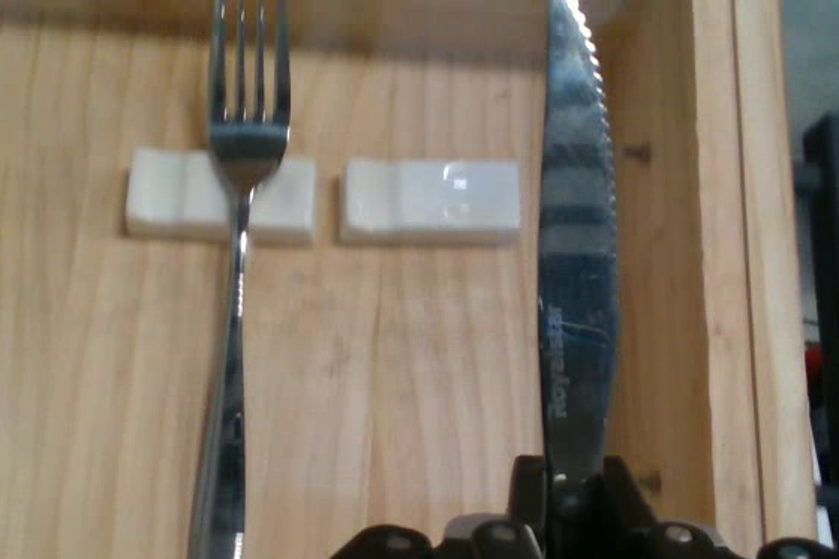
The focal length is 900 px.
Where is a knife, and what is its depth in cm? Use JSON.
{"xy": [577, 318], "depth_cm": 17.7}
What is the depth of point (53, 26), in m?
0.39
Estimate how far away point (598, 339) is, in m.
0.18
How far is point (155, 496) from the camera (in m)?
0.35
